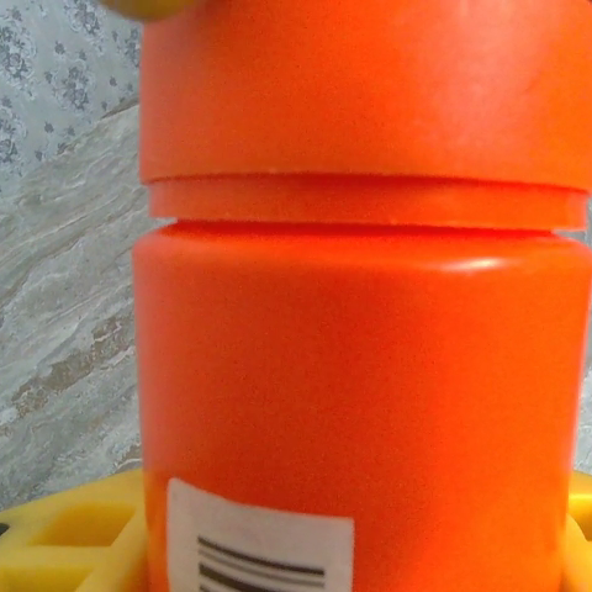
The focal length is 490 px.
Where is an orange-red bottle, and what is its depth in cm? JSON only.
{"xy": [363, 295], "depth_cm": 4.3}
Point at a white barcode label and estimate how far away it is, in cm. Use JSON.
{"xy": [228, 545], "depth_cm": 5.2}
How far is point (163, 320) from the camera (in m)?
0.05
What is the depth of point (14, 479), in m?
0.31
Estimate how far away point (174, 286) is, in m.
0.05
